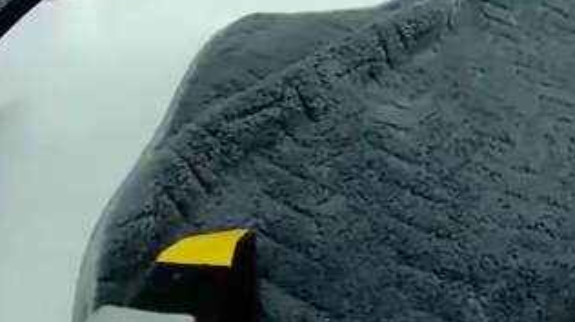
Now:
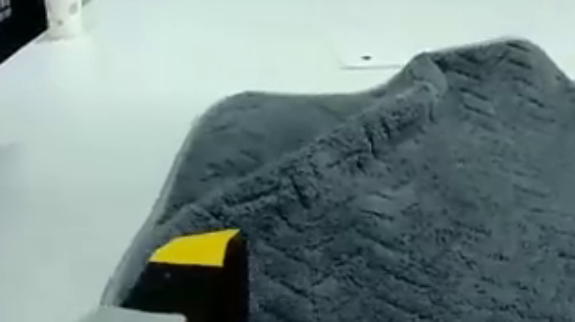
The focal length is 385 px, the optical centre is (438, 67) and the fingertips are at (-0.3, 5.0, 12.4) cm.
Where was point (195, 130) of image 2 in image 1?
[200, 55]
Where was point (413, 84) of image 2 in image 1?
out of view
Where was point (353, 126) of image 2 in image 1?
[366, 34]
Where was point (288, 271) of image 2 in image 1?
[292, 191]
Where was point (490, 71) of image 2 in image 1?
out of view
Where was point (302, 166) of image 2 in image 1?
[309, 76]
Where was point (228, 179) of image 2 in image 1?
[229, 97]
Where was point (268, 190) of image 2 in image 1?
[270, 101]
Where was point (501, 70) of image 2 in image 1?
out of view
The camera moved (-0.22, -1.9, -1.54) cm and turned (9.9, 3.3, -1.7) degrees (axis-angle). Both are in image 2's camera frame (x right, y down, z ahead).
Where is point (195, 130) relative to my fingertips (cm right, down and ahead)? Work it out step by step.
Match in image 1: (200, 55)
Lens distortion: too large to triangulate
Depth by eye ≈ 22.0 cm
Right of the camera ≈ -16.4 cm
Down from the camera ≈ 4.3 cm
Offset = (right, down, depth) - fingertips = (-16.4, 4.3, 22.0) - (-0.3, 5.0, 12.4) = (-16.1, -0.7, 9.6) cm
Would closing now pinch that exact spot? no
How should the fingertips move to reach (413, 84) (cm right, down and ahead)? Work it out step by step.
Match in image 1: out of view, so can't triangulate
Depth by eye ≈ 28.2 cm
Right of the camera = (x - centre x) * depth / focal length = (413 - 438) * 28.2 / 385 = -1.8 cm
Down from the camera = (y - centre y) * depth / focal length = (84 - 67) * 28.2 / 385 = 1.2 cm
Offset = (right, down, depth) - fingertips = (-1.8, 1.2, 28.2) - (-0.3, 5.0, 12.4) = (-1.5, -3.8, 15.8) cm
Would closing now pinch that exact spot? no
